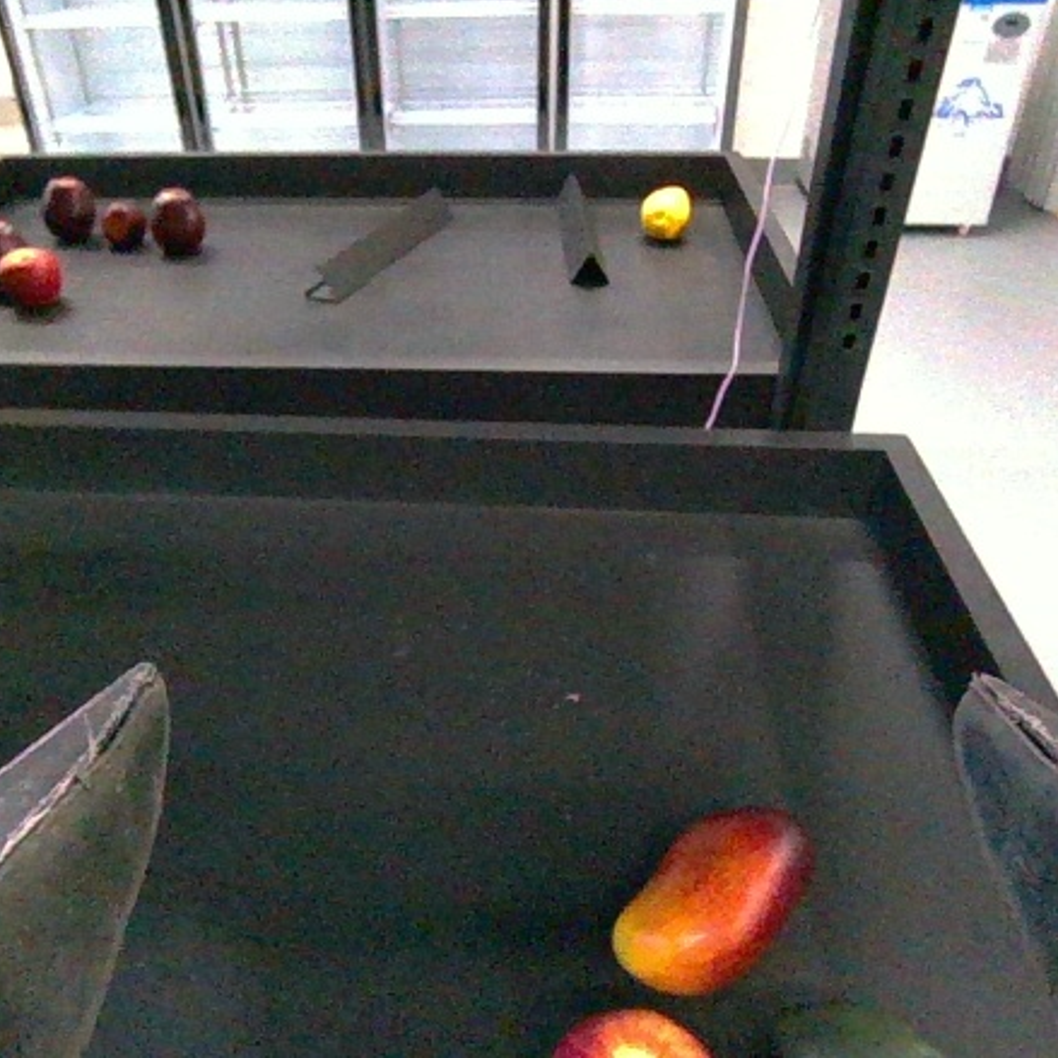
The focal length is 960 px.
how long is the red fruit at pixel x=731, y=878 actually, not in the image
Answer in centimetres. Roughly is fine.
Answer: 11 centimeters
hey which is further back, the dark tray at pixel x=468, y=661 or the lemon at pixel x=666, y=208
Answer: the lemon
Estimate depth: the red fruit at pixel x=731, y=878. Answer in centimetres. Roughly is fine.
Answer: 47 centimeters
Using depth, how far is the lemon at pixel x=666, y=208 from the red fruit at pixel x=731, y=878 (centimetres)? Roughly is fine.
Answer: 103 centimeters
